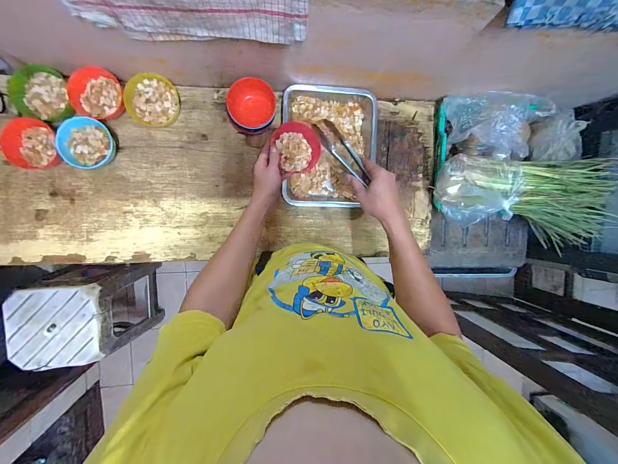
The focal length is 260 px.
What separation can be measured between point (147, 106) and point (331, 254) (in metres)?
0.563

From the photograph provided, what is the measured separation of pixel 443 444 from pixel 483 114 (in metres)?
0.756

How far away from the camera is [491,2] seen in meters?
0.414

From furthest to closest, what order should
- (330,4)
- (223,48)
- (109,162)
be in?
1. (109,162)
2. (223,48)
3. (330,4)

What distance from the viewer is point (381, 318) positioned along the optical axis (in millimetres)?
305

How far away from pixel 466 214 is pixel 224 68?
2.383 feet

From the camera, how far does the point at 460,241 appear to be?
2.815 feet

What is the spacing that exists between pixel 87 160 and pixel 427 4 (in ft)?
2.486

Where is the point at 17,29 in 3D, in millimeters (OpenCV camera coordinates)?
(-545, -379, 487)

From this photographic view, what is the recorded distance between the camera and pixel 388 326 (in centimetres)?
29.2

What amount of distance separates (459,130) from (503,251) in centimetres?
46.6

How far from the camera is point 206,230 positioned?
67.9 centimetres

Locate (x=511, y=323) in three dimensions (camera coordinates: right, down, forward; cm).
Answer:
(104.9, 47.2, 134.7)

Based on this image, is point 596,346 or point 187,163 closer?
point 187,163

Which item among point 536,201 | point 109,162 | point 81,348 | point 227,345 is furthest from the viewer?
point 81,348

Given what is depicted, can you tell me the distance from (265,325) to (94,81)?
0.703 meters

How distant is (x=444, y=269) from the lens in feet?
2.857

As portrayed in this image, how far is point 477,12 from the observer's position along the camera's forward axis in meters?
0.428

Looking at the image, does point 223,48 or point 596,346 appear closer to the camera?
point 223,48

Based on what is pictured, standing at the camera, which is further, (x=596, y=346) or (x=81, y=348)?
(x=596, y=346)

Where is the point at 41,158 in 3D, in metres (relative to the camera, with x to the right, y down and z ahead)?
(-0.618, -0.169, 0.602)

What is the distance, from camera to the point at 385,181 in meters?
0.488

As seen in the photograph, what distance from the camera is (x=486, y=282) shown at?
1650mm
